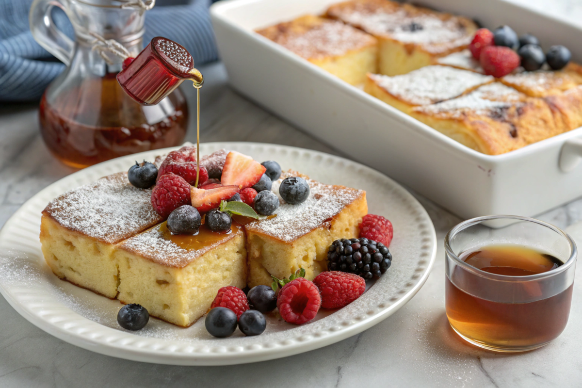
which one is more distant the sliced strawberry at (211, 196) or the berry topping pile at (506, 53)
the berry topping pile

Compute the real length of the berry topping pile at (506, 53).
72 millimetres

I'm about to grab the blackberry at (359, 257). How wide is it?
19 millimetres

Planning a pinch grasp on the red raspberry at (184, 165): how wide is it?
18 millimetres

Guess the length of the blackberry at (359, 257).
34 millimetres

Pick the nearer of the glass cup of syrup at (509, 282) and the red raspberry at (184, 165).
the glass cup of syrup

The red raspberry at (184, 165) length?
26 millimetres

